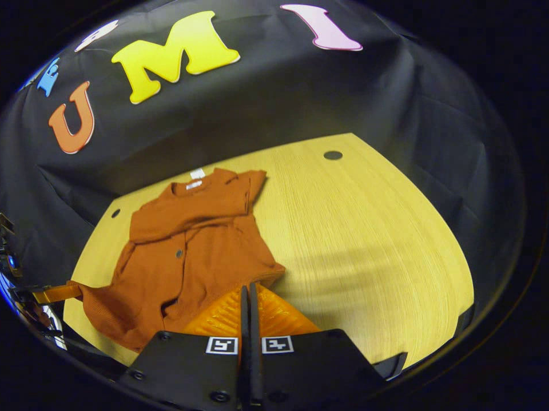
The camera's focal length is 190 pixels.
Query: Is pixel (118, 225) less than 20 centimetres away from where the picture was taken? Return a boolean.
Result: False
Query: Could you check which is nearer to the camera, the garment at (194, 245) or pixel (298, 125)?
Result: The garment at (194, 245).
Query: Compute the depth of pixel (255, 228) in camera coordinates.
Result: ~34.2 centimetres.
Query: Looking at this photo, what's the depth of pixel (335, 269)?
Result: ~25.3 centimetres.
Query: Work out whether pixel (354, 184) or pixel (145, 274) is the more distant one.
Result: Pixel (354, 184).
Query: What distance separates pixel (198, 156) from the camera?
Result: ~56.9 centimetres.
